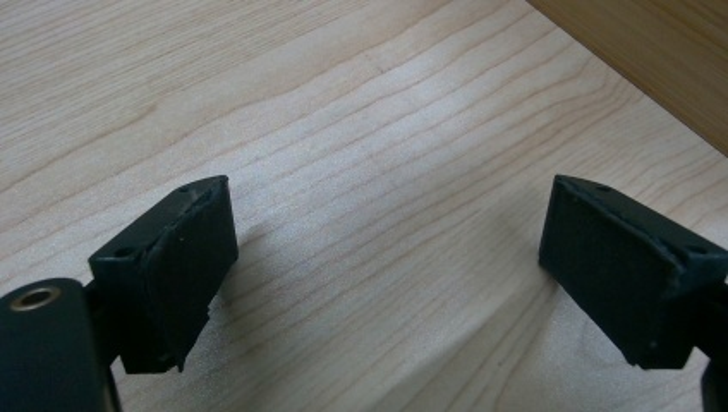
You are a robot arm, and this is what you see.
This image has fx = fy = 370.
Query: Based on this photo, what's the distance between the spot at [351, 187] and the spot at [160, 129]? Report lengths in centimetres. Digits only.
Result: 6.2
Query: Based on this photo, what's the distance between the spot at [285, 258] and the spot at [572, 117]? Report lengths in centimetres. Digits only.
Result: 9.8
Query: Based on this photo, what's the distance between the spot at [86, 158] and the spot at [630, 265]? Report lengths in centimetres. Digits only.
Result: 13.7
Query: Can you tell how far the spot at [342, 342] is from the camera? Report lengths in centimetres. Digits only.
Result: 9.0
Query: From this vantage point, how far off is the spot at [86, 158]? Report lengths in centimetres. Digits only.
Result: 10.9
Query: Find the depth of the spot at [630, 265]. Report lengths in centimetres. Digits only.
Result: 6.2
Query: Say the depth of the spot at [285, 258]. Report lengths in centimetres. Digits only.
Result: 9.8
